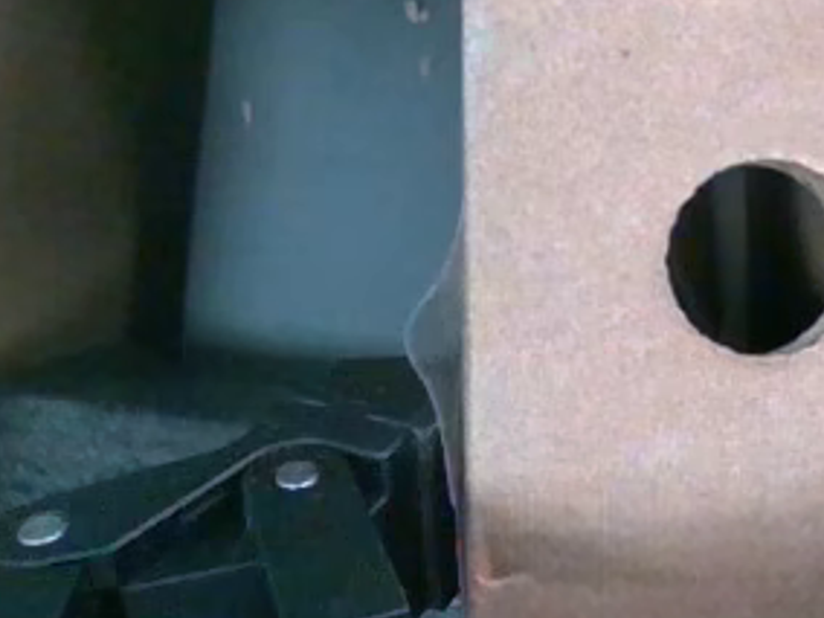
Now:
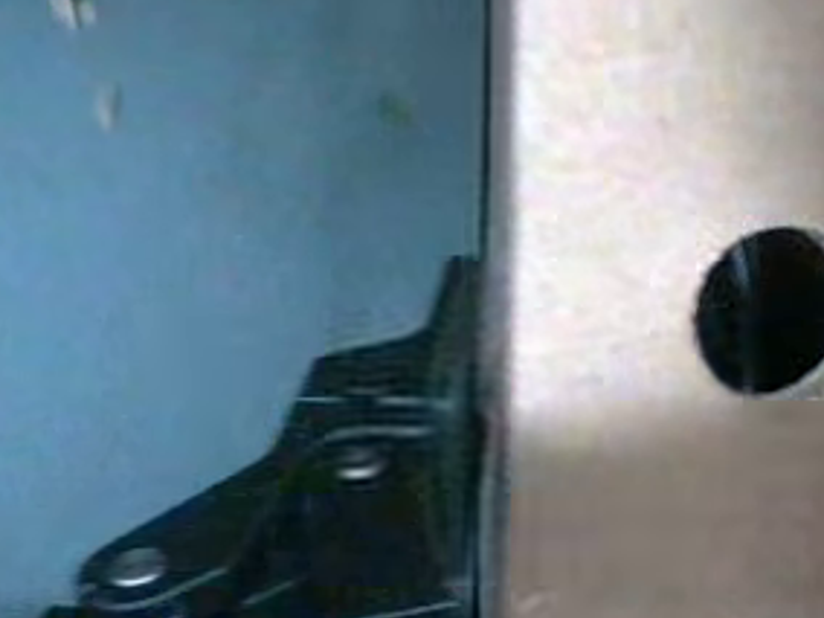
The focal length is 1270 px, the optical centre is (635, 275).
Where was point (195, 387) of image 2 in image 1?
[451, 225]
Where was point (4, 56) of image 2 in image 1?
[379, 36]
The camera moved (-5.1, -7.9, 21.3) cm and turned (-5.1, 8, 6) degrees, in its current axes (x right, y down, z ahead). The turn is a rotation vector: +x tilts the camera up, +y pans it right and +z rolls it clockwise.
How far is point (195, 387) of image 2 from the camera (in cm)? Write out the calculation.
In image 1: (451, 225)
Lens distortion: small
Without the rotation = (451, 225) rotated by (5.1, -8, -6) degrees = (253, 138)
Shift in y = 138 − 387 = -249 px
Pixels from centre = 138 − 275 = -137 px
Depth = (focal length × move down − pixels from centre × move ahead) ÷ shift = (1270 × (-7.9) − (-137) × 21.3) ÷ (-249) = (-10033 − (-2918.1)) ÷ (-249) = -7114.9 ÷ (-249) = 28.6 cm
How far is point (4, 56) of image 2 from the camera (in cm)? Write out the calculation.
In image 1: (379, 36)
Lens distortion: small
Without the rotation = (379, 36) rotated by (5.1, -8, -6) degrees = (149, -56)
Shift in x = 149 − 4 = 145 px
Pixels from centre = 149 − 635 = -486 px
Depth = (focal length × move right − pixels from centre × move ahead) ÷ shift = (1270 × (-5.1) − (-486) × 21.3) ÷ 145 = (-6477 − (-10351.8)) ÷ 145 = 3874.8 ÷ 145 = 26.7 cm
